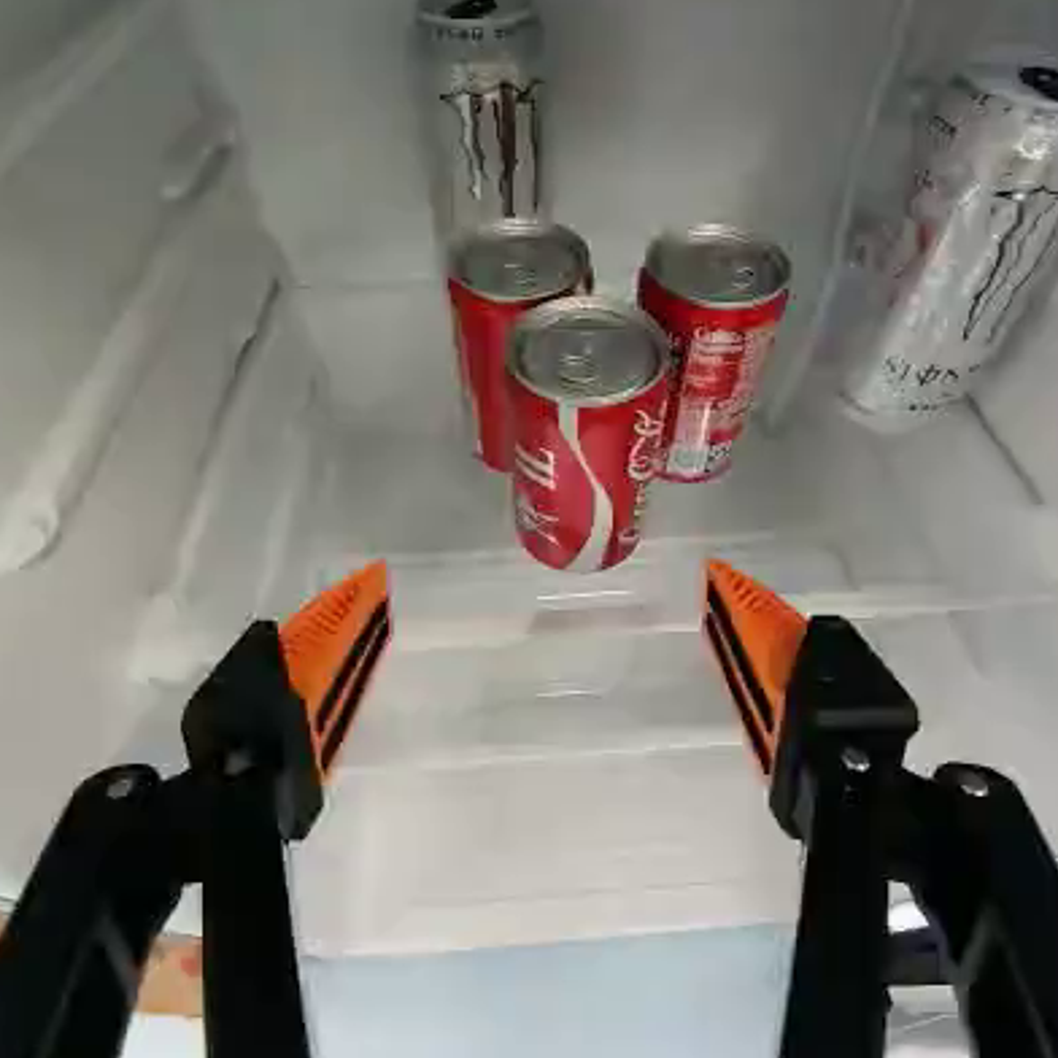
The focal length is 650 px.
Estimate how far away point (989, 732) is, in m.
0.34
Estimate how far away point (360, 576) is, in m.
0.18
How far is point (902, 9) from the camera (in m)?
0.34
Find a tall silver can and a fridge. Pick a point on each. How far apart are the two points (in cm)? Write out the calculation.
Tall silver can: at (1021, 130), depth ≈ 21.3 cm
Fridge: at (58, 360), depth ≈ 22.0 cm
Offset in the image plane ≈ 33.5 cm
Depth offset = 22.0 − 21.3 = 0.7 cm
Straight-line distance = √(offset in the image plane² + depth offset²) = √(33.5² + 0.7²) = 33.5 cm
